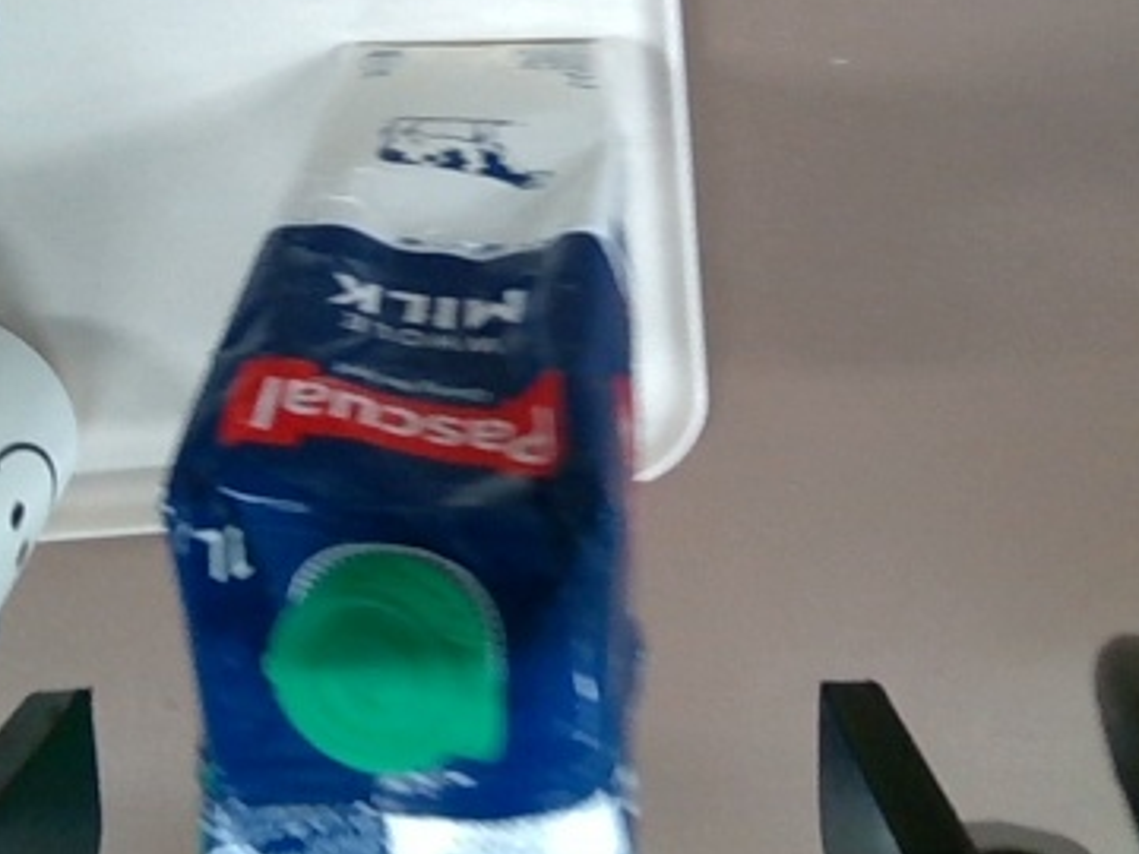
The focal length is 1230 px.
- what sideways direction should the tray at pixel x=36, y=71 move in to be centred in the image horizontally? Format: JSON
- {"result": "right"}
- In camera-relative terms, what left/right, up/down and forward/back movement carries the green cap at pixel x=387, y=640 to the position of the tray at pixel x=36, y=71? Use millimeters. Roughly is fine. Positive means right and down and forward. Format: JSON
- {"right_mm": -122, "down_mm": -108, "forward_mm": 175}
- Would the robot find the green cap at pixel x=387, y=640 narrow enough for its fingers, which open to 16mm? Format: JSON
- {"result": false}
